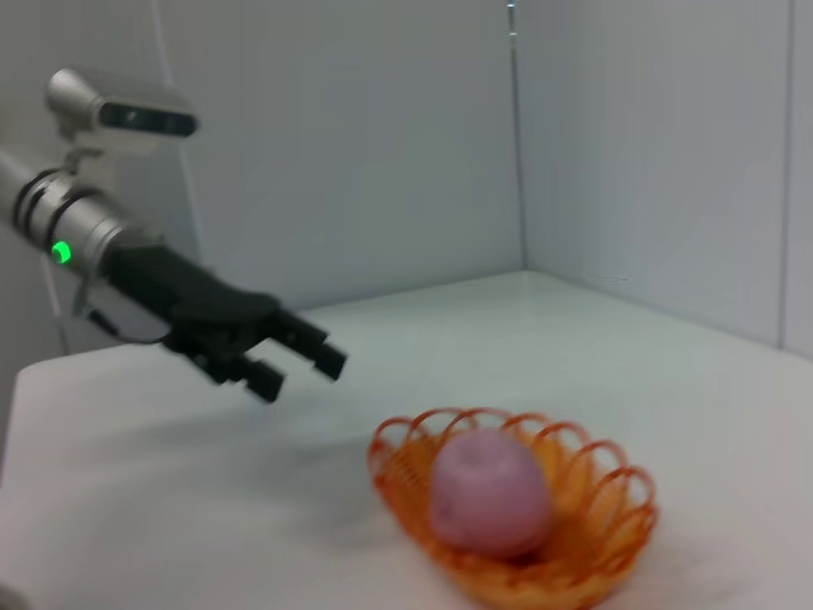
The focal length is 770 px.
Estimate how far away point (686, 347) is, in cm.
66.5
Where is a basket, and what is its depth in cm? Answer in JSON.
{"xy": [597, 548], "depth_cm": 37.0}
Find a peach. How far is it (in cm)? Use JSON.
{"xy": [489, 493], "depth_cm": 35.5}
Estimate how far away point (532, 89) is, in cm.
91.2
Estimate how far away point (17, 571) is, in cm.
42.4
